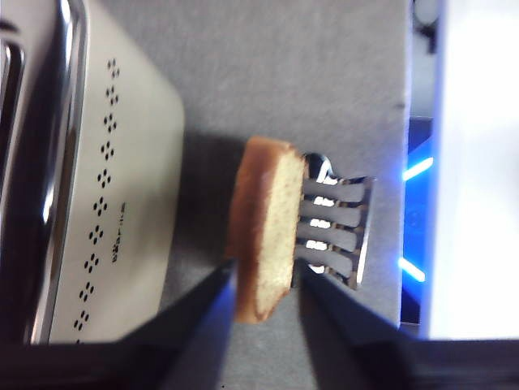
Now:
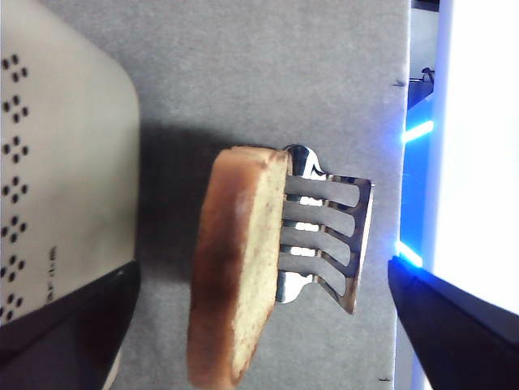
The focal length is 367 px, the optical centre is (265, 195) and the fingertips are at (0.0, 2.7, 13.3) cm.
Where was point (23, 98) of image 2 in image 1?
[115, 115]
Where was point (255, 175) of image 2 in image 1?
[277, 155]
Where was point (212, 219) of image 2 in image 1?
[244, 180]
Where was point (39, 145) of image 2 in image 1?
[120, 147]
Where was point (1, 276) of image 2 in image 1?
[89, 238]
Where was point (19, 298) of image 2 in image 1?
[97, 258]
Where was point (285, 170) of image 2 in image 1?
[302, 171]
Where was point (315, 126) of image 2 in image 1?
[328, 138]
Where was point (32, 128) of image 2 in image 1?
[118, 136]
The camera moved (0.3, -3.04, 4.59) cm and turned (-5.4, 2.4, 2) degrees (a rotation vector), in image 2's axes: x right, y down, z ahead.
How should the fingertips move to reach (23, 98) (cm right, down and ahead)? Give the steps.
In image 1: (115, 115)
Lens distortion: small
Corrected for the turn = (115, 115) rotated by (5.4, -2.4, -2) degrees = (89, 82)
Shift in x = 89 - 23 = 66 px
Pixels from centre = 89 - 265 = -176 px
Depth = (focal length × move right - pixels from centre × move ahead) / shift = (367 × 0.3 - (-176) × 4.59) / 66 = (110.1 - (-807.84)) / 66 = 917.94 / 66 = 13.9 cm
Right of the camera = (x - centre x) × depth / focal length = (23 - 265) × 13.9 / 367 = -9.2 cm
Down from the camera = (y - centre y) × depth / focal length = (98 - 195) × 13.9 / 367 = -3.7 cm
From the fingertips = (right, down, depth) - fingertips = (-9.2, -3.7, 13.9) - (0.0, 2.7, 13.3) = (-9.2, -6.4, 0.6) cm
Is that point where the fingertips would close? no
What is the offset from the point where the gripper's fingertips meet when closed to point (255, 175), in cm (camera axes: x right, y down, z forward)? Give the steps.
In image 1: (277, 155)
Lens distortion: small
Corrected for the turn = (277, 155) rotated by (5.4, -2.4, -2) degrees = (260, 119)
Shift in y = 119 - 175 = -56 px
Pixels from centre = 119 - 195 = -76 px
Depth = (focal length × move down - pixels from centre × move ahead) / shift = (367 × (-3.04) - (-76) × 4.59) / (-56) = (-1115.68 - (-348.84)) / (-56) = -766.84 / (-56) = 13.7 cm
Right of the camera = (x - centre x) × depth / focal length = (255 - 265) × 13.7 / 367 = -0.4 cm
Down from the camera = (y - centre y) × depth / focal length = (175 - 195) × 13.7 / 367 = -0.7 cm
From the fingertips = (right, down, depth) - fingertips = (-0.4, -0.7, 13.7) - (0.0, 2.7, 13.3) = (-0.4, -3.4, 0.4) cm
Is that point where the fingertips would close? no
